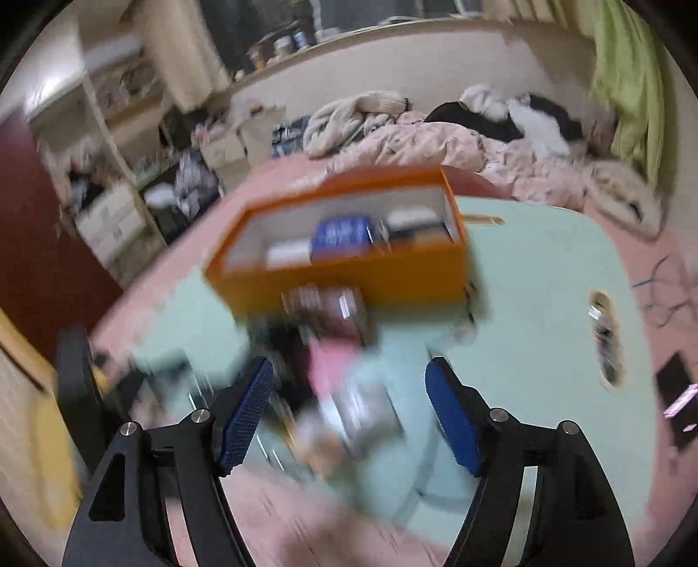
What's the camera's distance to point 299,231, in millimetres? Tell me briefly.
Point 299,231 sits 318 mm from the camera.
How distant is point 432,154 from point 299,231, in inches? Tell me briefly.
As the crow flies, point 299,231 to point 432,154 is 14.8 in.
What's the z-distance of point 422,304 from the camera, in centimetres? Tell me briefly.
Point 422,304 is at a depth of 22.1 cm.
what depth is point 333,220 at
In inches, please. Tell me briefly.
Measured from the camera, point 333,220 is 11.5 in away.
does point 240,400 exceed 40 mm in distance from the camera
yes
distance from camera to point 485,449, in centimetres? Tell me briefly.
Looking through the camera, point 485,449 is about 6.1 cm away.
